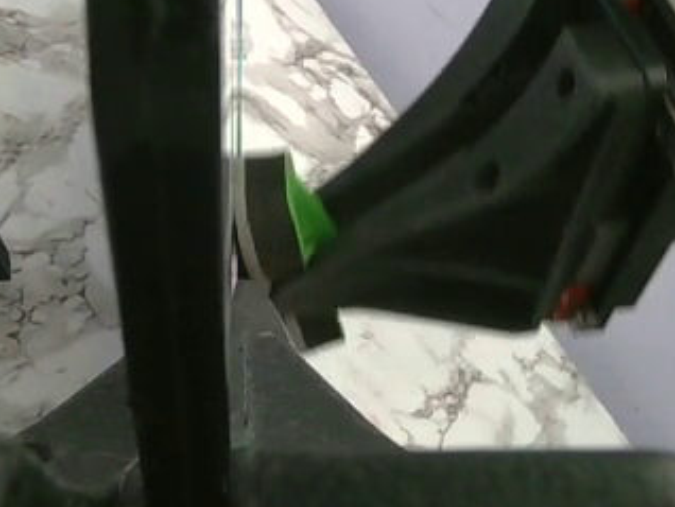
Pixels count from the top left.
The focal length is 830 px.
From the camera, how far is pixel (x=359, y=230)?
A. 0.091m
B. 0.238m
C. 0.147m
B.

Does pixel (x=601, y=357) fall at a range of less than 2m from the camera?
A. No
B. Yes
B.

